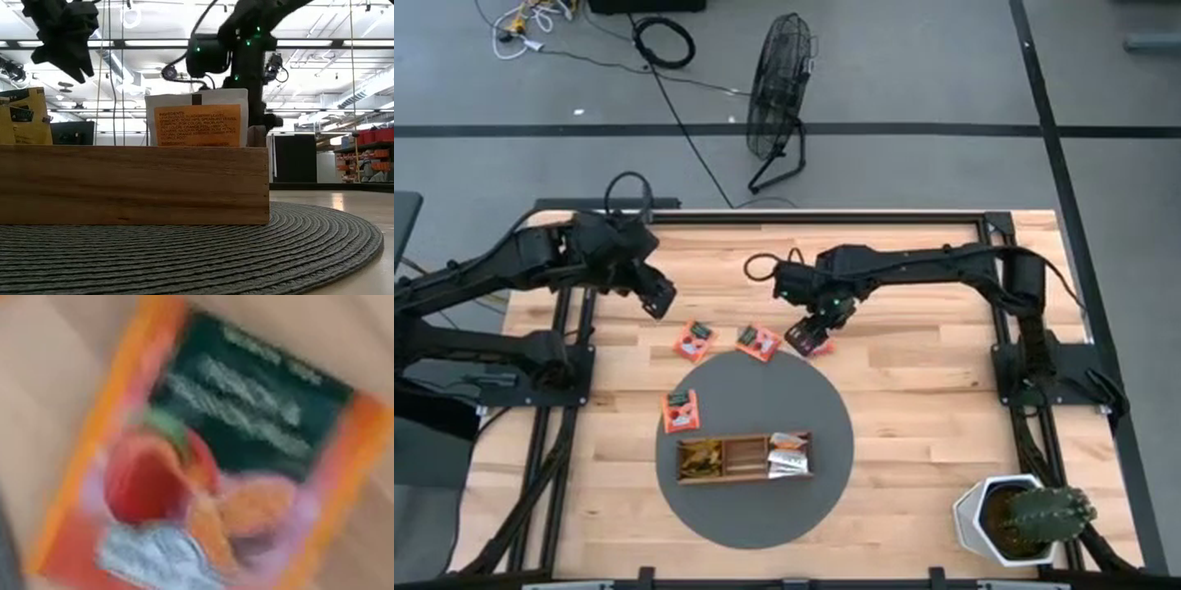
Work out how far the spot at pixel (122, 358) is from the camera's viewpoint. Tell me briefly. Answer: About 152 mm from the camera.
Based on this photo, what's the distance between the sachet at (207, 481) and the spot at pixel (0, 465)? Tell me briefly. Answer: About 51 mm.
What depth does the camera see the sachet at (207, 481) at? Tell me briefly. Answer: It's 155 mm away.
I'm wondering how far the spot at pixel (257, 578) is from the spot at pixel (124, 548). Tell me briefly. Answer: My estimate is 34 mm.
